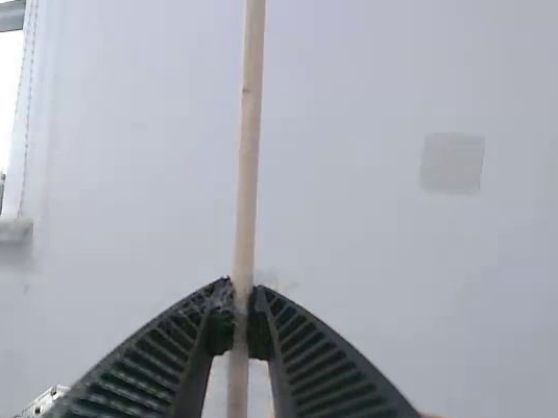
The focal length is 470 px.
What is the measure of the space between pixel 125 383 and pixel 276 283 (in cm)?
44.0

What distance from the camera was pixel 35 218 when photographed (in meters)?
0.632

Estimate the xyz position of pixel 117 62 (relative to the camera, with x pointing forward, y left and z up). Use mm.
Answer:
(595, 206, 188)

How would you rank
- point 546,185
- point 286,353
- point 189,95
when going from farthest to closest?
1. point 189,95
2. point 546,185
3. point 286,353

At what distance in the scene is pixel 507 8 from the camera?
0.466 m

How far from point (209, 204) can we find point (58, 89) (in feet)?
0.907

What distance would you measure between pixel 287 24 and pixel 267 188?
0.186m

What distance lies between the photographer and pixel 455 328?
465mm

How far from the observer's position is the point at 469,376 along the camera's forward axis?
18.11 inches

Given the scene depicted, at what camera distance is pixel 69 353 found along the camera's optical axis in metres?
0.612

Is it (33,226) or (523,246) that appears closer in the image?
(523,246)

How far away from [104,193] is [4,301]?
0.745 ft

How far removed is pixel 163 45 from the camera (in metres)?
0.575

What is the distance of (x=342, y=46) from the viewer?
516mm

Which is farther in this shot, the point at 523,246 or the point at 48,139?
the point at 48,139

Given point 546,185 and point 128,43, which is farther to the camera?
point 128,43

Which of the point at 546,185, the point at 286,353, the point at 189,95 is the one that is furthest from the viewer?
the point at 189,95

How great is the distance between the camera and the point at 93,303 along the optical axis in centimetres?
59.9

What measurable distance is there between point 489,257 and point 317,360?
1.327 ft

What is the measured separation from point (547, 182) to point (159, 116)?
423 mm

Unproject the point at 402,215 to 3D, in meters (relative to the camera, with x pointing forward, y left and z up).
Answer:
(0.483, -0.123, -0.006)

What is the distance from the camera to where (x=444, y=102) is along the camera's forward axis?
478 millimetres

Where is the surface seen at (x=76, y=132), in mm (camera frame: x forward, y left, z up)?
(614, 267, 100)
